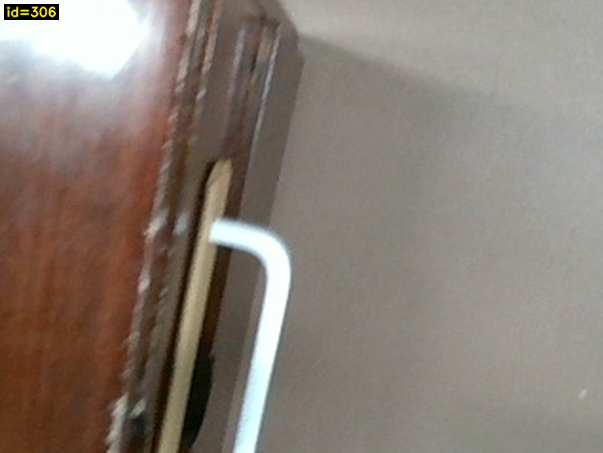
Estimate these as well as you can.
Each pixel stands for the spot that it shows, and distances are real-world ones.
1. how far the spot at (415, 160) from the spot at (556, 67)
9.0 cm
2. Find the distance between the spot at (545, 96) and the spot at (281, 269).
21.1 cm
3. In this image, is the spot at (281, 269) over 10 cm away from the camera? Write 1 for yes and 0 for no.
1
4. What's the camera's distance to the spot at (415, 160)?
40.3 cm
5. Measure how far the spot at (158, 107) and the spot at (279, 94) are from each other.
14.5 cm
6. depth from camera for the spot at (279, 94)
34.1 cm
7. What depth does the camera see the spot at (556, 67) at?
39.1 cm
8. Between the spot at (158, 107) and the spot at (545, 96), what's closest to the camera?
the spot at (158, 107)
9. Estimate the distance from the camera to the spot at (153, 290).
21.5 cm
